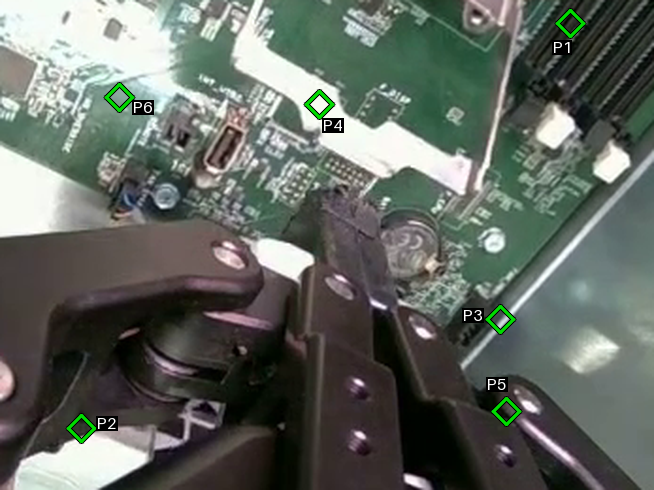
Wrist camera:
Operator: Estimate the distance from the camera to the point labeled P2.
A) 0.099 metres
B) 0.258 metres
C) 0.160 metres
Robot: A)
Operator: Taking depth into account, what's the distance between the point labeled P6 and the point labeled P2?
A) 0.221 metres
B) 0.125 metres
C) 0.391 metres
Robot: B)
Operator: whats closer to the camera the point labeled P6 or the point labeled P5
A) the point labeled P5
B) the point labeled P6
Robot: A)
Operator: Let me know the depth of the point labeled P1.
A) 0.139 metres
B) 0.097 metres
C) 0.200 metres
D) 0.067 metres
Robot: C)
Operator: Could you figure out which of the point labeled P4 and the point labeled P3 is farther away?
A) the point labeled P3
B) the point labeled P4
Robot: A)
